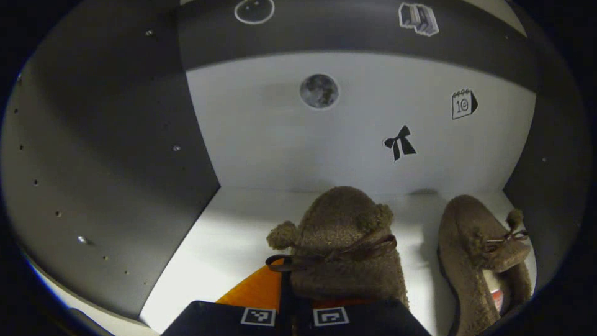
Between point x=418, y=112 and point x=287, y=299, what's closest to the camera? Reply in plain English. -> Point x=287, y=299 is nearer.
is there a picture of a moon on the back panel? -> Yes, there's a round grey moon picture on the back panel.
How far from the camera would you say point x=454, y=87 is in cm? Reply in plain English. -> 14.8 centimetres, roughly.
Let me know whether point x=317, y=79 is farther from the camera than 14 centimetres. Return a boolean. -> true
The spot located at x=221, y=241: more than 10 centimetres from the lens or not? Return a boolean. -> true
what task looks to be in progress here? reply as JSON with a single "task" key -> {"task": "picking up or placing a pair of fuzzy brown slippers"}
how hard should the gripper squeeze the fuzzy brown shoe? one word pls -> Gently
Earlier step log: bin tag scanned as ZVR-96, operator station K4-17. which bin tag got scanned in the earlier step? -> The bin tag scanned was ZVR-96.
